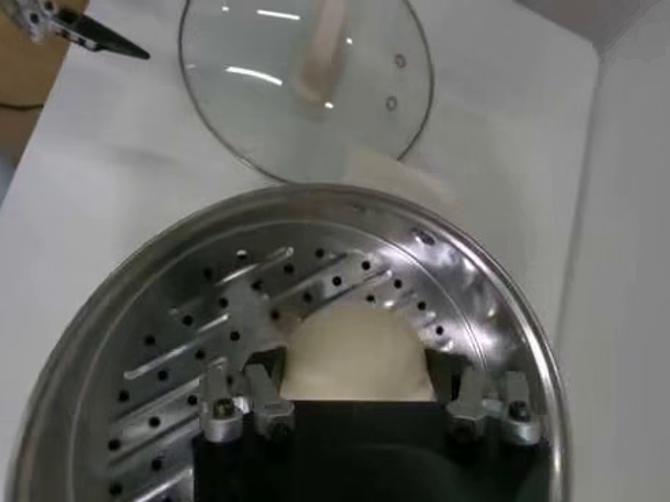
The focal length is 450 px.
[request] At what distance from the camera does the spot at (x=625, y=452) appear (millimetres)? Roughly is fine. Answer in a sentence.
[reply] The estimated depth of the spot at (x=625, y=452) from the camera is 412 mm.
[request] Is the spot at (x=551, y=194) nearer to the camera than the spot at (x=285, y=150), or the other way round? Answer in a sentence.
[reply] Looking at the spot at (x=285, y=150) and the spot at (x=551, y=194), what sits nearer the lens is the spot at (x=285, y=150).
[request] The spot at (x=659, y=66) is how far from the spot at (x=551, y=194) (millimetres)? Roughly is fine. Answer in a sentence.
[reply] In the real scene, the spot at (x=551, y=194) and the spot at (x=659, y=66) are separated by 184 mm, point to point.
